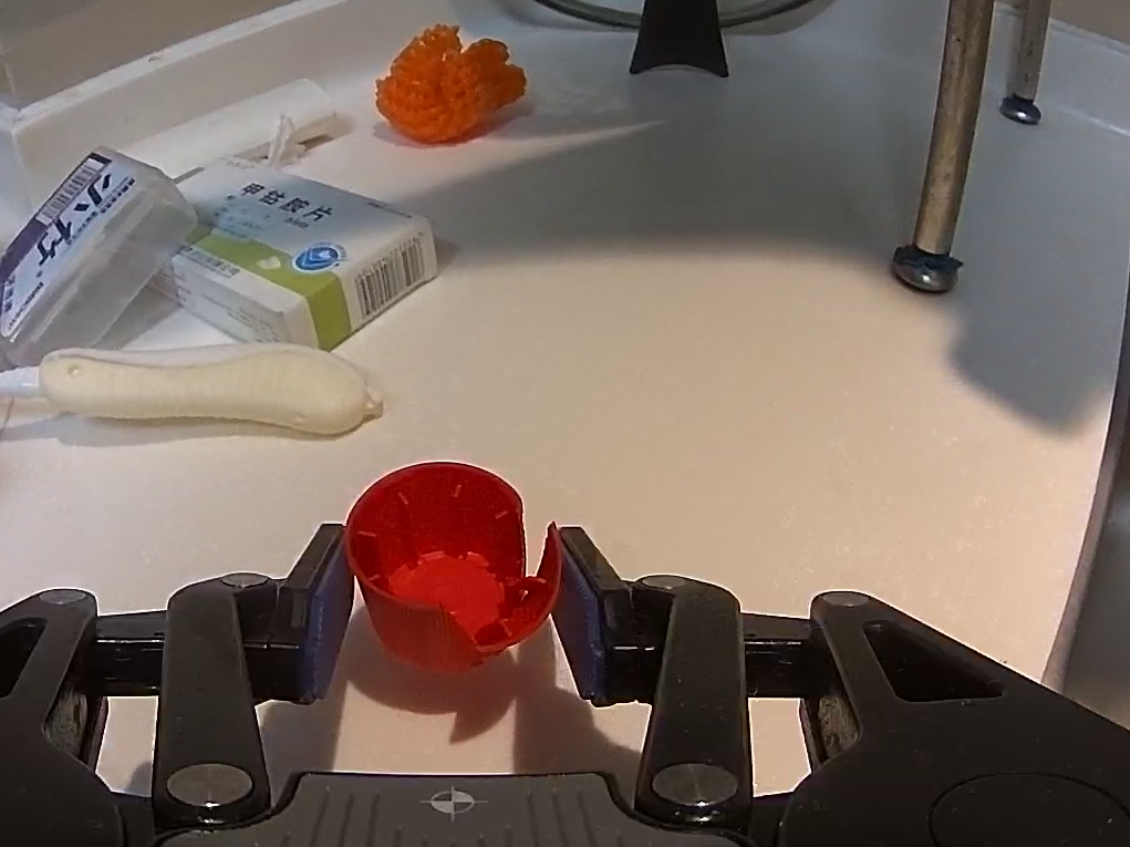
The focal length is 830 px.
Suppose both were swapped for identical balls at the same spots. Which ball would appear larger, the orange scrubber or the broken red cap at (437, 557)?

The broken red cap

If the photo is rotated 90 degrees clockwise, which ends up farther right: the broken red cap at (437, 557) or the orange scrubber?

The orange scrubber

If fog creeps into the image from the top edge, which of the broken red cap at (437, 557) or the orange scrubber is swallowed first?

The orange scrubber

